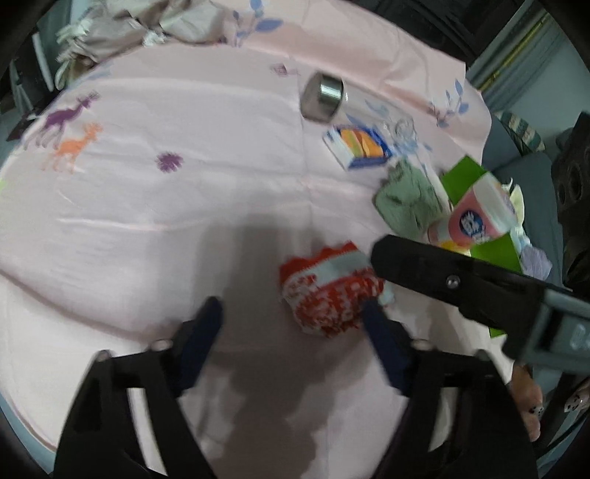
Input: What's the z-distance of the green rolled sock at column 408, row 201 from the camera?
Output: About 0.208 m from the camera.
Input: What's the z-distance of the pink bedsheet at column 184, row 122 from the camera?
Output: About 0.191 m from the camera.
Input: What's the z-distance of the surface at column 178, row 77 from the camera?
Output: About 0.220 m from the camera.
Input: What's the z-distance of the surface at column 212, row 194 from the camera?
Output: About 0.167 m from the camera.
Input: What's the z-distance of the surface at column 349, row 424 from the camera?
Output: About 0.119 m from the camera.
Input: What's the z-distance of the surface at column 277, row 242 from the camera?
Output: About 0.169 m from the camera.
